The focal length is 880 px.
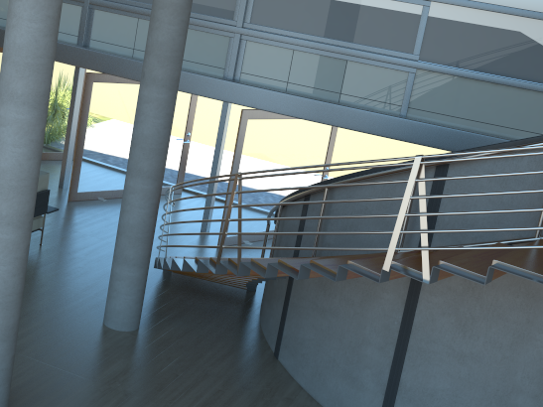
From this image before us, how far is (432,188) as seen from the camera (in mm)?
7224

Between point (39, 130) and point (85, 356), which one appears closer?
point (39, 130)

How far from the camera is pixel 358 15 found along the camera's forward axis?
11.7 meters

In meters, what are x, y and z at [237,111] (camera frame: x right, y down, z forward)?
(-0.95, -2.58, 24.66)

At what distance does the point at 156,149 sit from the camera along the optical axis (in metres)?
8.57

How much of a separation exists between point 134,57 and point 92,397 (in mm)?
6536

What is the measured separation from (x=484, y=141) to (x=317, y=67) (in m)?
2.41

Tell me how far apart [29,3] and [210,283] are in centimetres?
547

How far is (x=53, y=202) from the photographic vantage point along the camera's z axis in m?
12.9

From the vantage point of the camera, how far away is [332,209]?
27.1ft

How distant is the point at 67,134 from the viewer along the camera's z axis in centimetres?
1350

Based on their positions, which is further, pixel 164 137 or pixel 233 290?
pixel 233 290

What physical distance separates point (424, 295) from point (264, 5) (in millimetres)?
6000

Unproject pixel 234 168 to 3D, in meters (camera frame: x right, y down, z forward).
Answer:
(-0.51, -0.49, 12.07)

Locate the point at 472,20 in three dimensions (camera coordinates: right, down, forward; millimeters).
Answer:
(2565, -2353, 11377)

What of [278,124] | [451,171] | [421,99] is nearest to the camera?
[451,171]

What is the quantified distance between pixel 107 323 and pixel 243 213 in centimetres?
387

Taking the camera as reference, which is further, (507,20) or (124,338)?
(507,20)

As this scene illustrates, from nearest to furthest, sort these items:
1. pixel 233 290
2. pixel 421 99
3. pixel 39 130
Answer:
1. pixel 39 130
2. pixel 233 290
3. pixel 421 99

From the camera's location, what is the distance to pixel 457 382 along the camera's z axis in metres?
7.20

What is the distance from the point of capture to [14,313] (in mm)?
6737

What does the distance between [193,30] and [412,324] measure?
6509 millimetres

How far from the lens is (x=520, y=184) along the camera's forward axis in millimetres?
6732
